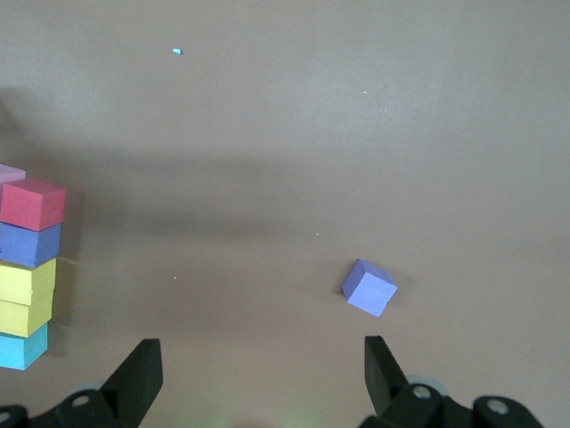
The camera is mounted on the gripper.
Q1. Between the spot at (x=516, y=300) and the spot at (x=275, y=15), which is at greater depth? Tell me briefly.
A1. The spot at (x=516, y=300) is deeper.

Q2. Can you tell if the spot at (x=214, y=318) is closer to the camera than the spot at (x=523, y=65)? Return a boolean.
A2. false

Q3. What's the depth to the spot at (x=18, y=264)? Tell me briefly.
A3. Its depth is about 547 millimeters.

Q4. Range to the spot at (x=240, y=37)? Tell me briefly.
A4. It's 503 millimeters away.

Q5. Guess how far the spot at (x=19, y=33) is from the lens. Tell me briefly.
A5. Close to 509 millimeters.

